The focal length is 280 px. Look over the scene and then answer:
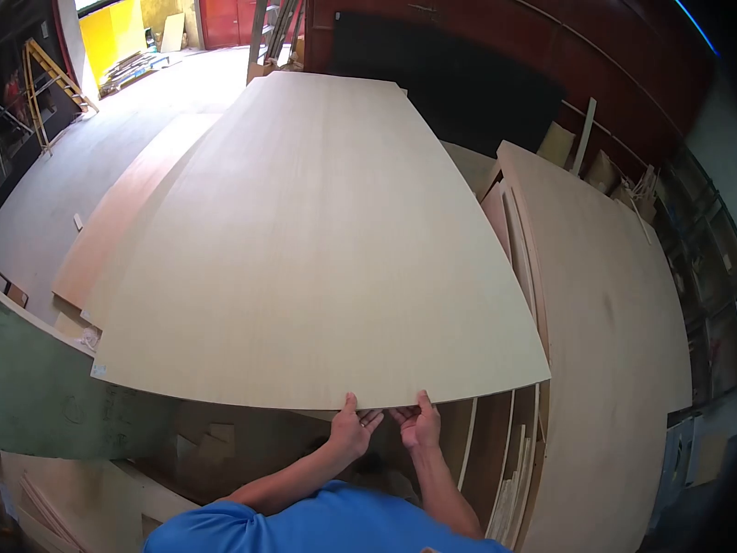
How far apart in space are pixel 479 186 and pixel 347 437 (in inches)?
82.83

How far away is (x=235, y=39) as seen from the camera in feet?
16.185

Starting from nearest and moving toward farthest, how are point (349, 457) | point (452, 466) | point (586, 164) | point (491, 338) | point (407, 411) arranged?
1. point (349, 457)
2. point (407, 411)
3. point (491, 338)
4. point (452, 466)
5. point (586, 164)

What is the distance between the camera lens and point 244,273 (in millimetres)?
669

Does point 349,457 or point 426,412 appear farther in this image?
point 426,412

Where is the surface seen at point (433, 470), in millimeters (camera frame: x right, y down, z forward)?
(130, 358, 427)

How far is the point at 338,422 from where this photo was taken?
0.457 metres

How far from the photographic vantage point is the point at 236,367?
0.533 meters

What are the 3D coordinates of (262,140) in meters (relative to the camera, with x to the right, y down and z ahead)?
(-0.464, -0.613, 1.100)

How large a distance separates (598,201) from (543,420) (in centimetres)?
161.2

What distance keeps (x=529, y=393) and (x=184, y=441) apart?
160.0 cm

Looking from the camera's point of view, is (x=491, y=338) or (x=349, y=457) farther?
(x=491, y=338)

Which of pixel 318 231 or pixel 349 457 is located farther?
pixel 318 231

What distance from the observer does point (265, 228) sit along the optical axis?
769 millimetres

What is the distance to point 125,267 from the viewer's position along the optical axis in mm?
684

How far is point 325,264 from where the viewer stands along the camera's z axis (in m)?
0.715

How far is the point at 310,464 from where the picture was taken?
0.390 m

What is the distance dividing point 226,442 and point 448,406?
3.801 ft

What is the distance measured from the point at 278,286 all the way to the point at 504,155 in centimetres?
149.2

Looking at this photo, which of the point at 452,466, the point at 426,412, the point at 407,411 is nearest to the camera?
the point at 426,412

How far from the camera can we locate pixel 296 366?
1.829 feet

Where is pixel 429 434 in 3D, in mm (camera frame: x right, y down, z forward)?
(123, 299, 472)

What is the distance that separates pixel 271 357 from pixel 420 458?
370 mm
